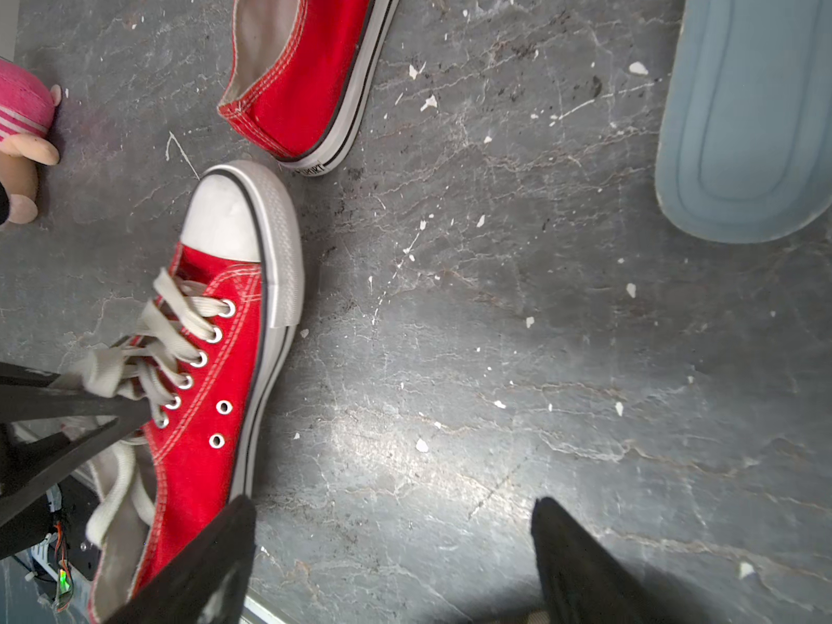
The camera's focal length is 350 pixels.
range to the pale blue insole at (761, 119) from gripper tips = 0.223 m
